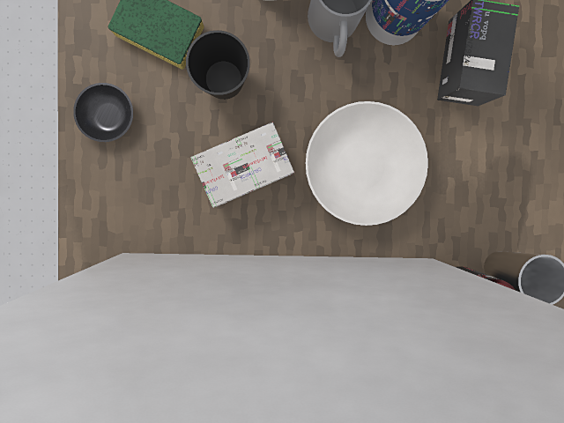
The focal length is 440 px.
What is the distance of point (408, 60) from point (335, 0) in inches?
5.69

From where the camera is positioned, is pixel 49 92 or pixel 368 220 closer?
pixel 368 220

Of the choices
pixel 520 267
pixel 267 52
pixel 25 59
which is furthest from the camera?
pixel 25 59

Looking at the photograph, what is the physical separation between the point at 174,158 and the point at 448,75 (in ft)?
1.411

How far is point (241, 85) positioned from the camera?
1.903ft

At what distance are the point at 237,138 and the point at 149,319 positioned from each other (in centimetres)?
33.3

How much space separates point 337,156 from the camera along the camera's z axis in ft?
2.210

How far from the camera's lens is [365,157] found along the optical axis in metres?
0.676

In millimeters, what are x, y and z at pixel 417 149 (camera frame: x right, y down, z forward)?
(202, -93, 650)

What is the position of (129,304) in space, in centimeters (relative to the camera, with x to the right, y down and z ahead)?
(-13.0, 7.9, 37.1)

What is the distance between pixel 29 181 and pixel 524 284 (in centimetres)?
133.7

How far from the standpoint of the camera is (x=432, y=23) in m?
0.675

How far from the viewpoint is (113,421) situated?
0.183 meters

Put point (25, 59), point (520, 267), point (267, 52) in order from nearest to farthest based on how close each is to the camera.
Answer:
point (520, 267)
point (267, 52)
point (25, 59)

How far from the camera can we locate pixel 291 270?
550 mm

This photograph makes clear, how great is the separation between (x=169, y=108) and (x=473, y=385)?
0.570m

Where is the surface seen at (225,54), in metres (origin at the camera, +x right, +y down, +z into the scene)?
(-0.083, -0.229, 0.636)

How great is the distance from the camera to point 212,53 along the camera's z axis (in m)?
0.628

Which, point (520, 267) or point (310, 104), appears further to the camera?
point (310, 104)

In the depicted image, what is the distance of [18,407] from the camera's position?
7.60 inches

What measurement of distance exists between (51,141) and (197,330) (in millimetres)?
1244

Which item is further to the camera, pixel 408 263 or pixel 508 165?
pixel 508 165

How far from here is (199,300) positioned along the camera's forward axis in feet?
1.274
